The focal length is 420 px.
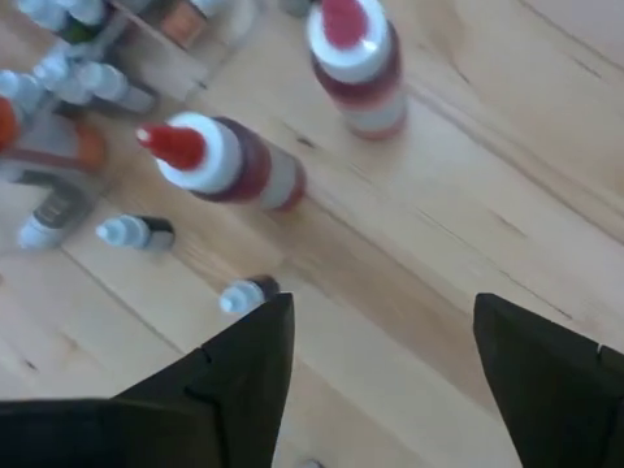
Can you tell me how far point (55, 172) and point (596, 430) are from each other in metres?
0.28

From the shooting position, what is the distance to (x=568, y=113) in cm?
21.2

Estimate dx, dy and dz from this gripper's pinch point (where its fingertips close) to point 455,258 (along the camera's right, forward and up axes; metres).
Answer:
(0.061, 0.119, 0.006)

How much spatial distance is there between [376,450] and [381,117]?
0.605ft

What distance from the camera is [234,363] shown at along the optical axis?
0.229 ft

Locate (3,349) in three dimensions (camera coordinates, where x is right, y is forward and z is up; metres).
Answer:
(-0.207, 0.297, -0.077)

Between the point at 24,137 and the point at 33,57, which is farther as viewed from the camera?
the point at 33,57

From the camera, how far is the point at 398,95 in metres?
0.19

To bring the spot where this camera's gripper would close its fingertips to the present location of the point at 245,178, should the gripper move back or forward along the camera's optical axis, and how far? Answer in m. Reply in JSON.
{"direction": "forward", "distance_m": 0.061}

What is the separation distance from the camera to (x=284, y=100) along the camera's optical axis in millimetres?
250

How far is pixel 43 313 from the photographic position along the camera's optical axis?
0.29 meters

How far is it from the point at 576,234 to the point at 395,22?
0.15 meters

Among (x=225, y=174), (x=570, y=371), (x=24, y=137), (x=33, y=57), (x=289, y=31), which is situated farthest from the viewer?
(x=33, y=57)

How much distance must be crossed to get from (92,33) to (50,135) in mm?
69

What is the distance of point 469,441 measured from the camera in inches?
8.90

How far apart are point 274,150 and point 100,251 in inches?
5.84

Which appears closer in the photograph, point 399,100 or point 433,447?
point 399,100

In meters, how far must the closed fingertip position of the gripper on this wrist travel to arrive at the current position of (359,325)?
0.14

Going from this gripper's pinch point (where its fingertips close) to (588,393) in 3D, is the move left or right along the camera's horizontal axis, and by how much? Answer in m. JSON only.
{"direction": "right", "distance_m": 0.023}

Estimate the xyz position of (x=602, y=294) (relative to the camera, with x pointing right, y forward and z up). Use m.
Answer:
(0.154, 0.209, -0.032)

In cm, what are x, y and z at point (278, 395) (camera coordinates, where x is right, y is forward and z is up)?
(-0.7, 9.0, -3.5)

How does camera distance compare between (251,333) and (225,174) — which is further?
(225,174)

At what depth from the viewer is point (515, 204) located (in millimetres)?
219

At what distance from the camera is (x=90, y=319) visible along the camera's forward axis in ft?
0.92

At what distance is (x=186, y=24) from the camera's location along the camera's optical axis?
0.24 metres

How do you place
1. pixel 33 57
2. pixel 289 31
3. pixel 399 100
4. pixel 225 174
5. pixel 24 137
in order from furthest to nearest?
1. pixel 33 57
2. pixel 289 31
3. pixel 24 137
4. pixel 399 100
5. pixel 225 174

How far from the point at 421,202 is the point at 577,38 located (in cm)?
11.9
